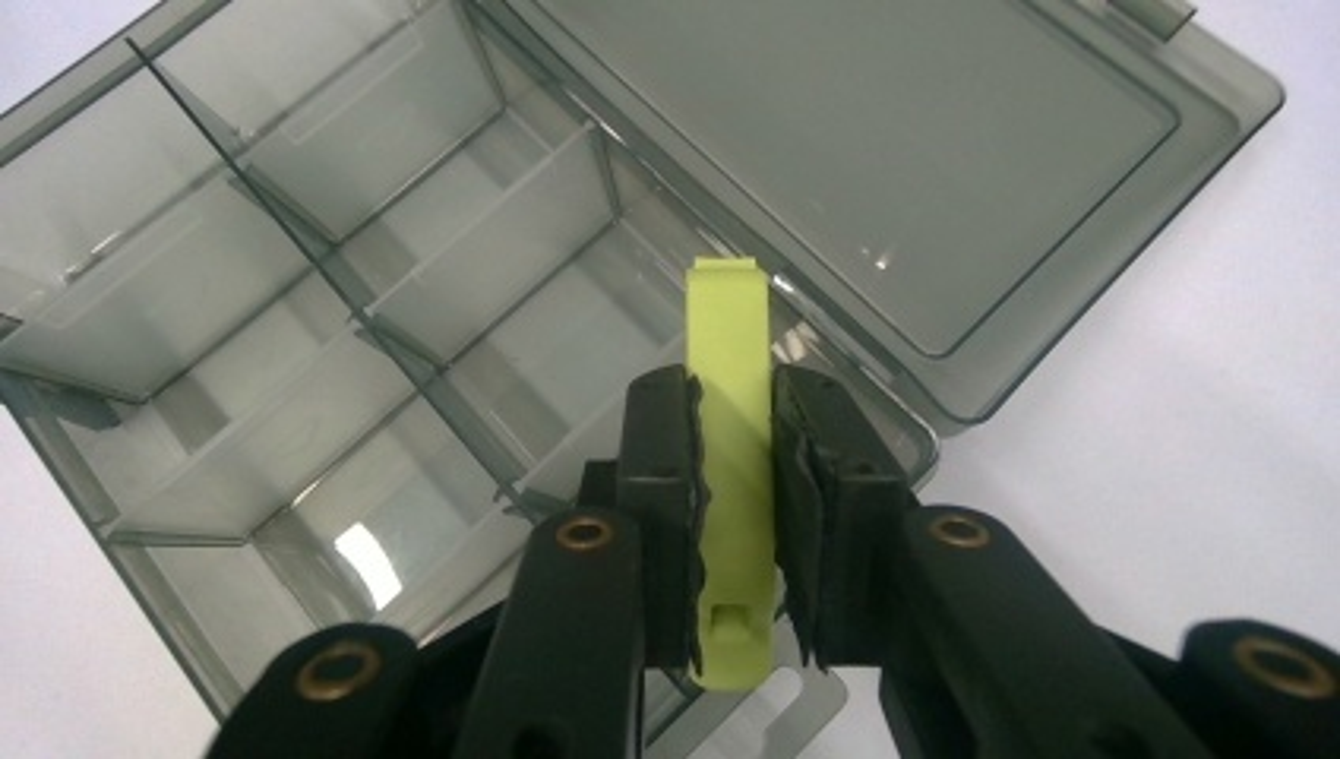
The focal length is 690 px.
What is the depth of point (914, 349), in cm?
16.5
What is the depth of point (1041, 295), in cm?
16.9
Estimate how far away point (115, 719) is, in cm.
16.1
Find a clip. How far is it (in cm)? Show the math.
Position in the image: (728, 393)
Edge pixels: (728, 260), (737, 687)
Size in the image = sqrt((737 - 728)^2 + (687 - 260)^2) = 427 px
Physical size: about 5.5 cm
Depth = focal length * physical size / size in the image = 690 * 5.5 / 427 = 8.9 cm
